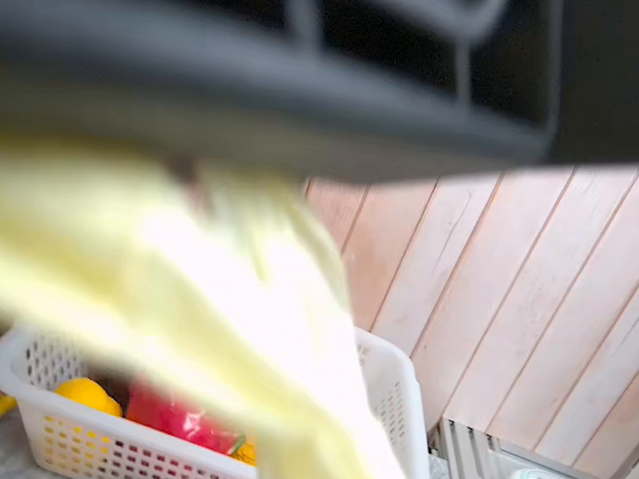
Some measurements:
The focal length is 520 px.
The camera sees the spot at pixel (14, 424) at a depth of 18.1 inches.
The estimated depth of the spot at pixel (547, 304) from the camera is 25.3 inches.
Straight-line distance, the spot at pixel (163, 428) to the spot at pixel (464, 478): 14.9 inches.
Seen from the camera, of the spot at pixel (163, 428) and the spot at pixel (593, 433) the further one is the spot at pixel (593, 433).
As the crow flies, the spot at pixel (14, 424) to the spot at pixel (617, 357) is 27.2 inches.
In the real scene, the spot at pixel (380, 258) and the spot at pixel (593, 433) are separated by 15.6 inches, point to point.
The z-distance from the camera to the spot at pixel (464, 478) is 23.8 inches.
